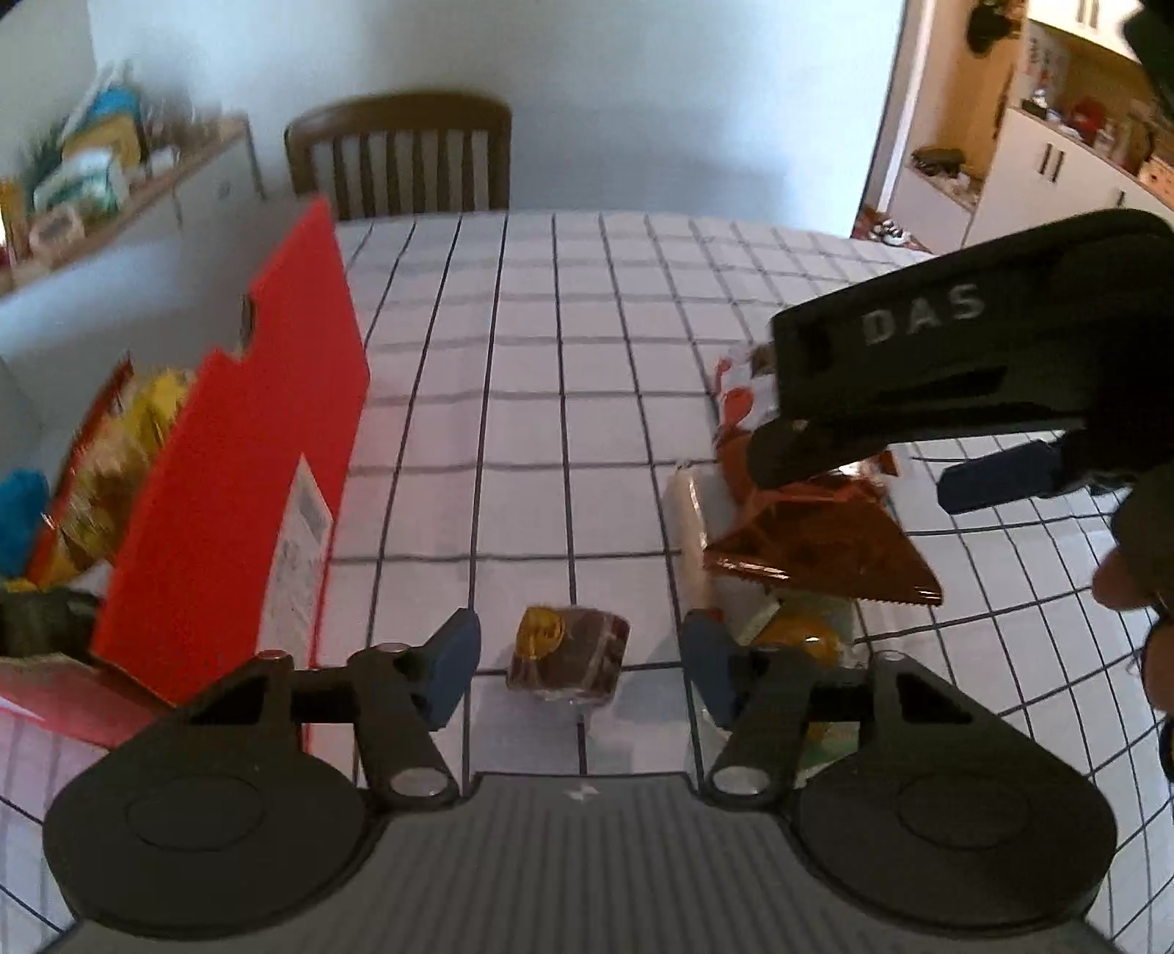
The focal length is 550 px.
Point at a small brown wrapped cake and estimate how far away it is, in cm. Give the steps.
Position in the image: (569, 649)
Edge pixels: (515, 640), (622, 665)
Size in pixels = sqrt((622 - 515)^2 + (665 - 640)^2) = 110 px
Real size: about 3.4 cm
Depth = focal length * real size / size in pixels = 550 * 3.4 / 110 = 17.0 cm
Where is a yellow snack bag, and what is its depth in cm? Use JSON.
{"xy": [117, 454], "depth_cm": 12.3}
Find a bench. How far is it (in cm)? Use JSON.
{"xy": [398, 113], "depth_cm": 75.0}
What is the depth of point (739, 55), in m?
0.741
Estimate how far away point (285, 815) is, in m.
0.049
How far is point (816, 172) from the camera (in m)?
0.938
